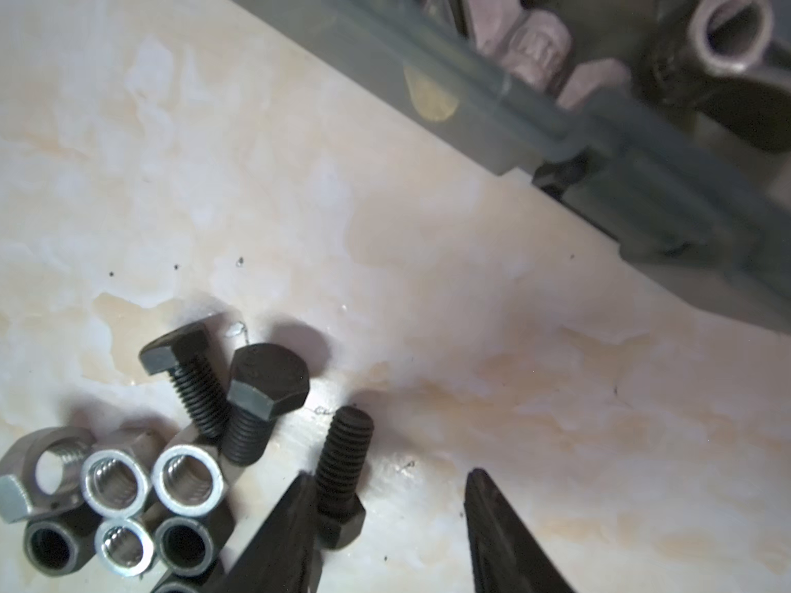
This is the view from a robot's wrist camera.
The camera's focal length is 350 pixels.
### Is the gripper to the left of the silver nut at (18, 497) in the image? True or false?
False

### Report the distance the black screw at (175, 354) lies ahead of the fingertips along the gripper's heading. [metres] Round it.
0.02 m

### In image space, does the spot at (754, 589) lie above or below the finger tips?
Below

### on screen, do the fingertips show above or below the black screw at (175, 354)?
Below

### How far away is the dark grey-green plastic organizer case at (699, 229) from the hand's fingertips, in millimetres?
88 mm

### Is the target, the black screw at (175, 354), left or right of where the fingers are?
Left

